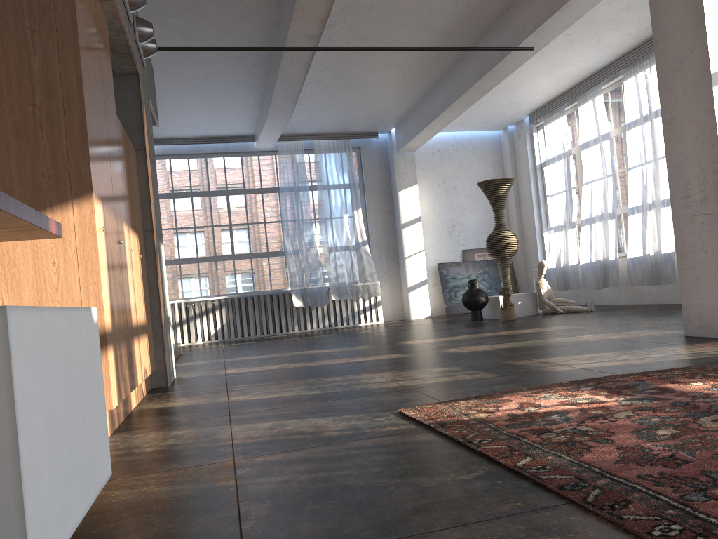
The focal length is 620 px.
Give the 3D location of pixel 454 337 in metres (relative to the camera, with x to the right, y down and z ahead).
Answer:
(0.81, 0.65, 7.35)

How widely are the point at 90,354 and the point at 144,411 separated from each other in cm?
233

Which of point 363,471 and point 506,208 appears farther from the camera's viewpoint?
point 506,208

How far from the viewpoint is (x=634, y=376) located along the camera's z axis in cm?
339

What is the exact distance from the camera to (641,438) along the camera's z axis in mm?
2173

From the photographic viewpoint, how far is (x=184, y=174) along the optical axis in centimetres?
1221

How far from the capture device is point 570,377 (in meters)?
3.70

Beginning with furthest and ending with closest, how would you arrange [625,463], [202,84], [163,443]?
[202,84], [163,443], [625,463]

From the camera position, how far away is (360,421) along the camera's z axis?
3027 mm

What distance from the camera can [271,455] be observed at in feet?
8.27

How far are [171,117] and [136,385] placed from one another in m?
7.74

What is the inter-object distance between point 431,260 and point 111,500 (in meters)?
11.6

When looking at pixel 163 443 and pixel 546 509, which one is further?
pixel 163 443

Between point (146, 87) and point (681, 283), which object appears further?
point (146, 87)

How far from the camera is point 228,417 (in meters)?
3.49

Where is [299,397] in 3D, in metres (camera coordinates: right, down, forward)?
(-0.55, 0.73, 3.97)

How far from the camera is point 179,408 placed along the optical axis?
13.2 ft

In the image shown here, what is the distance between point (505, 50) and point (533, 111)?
5.45 metres

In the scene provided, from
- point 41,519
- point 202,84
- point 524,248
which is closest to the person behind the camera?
point 41,519

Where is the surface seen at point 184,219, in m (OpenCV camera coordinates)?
(-3.93, -1.25, 12.17)

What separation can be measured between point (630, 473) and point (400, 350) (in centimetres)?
466

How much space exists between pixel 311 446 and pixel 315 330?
9870 mm

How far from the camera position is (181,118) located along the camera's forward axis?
35.4 feet
